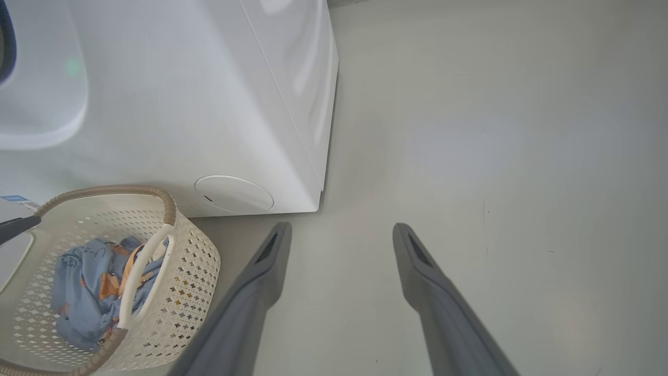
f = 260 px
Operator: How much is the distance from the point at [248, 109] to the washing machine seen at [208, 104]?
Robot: about 0.034 m
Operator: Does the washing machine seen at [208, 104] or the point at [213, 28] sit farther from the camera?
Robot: the washing machine seen at [208, 104]
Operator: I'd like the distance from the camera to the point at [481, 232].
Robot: about 0.335 m
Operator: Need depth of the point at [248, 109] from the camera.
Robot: about 0.220 m
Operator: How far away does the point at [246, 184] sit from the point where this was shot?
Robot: about 0.330 m
